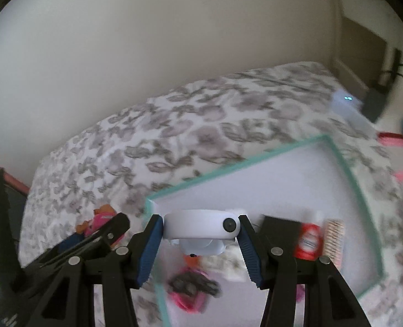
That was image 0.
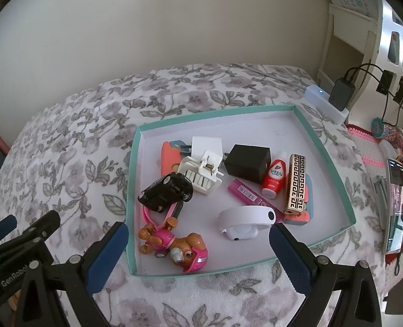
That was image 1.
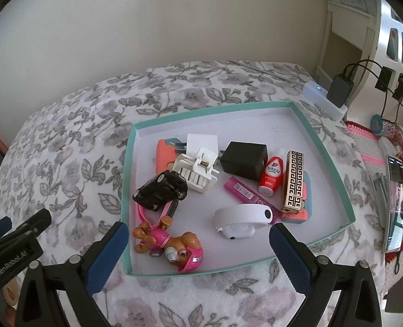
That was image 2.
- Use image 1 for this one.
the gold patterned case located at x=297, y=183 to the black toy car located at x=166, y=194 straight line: 0.153 m
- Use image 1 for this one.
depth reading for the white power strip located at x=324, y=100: 0.288 m
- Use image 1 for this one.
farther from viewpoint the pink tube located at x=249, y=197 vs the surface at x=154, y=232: the pink tube located at x=249, y=197
